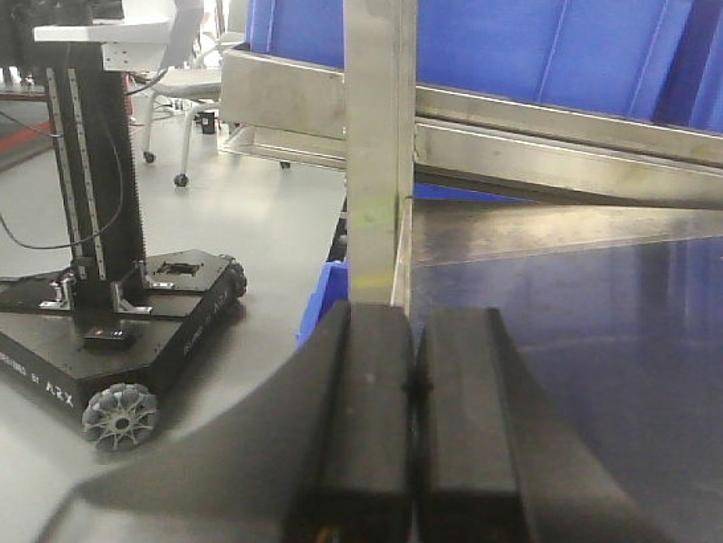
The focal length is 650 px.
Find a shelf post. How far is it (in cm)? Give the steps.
Pixel: (380, 106)
Opposite edges: (346, 109), (413, 109)
Size in pixels = 413 - 346 = 67 px
True size: about 6.1 cm
Depth = focal length * true size / size in pixels = 650 * 6.1 / 67 = 59.2 cm
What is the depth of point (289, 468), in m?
0.068
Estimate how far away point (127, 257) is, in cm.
162.6
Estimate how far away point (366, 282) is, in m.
0.640
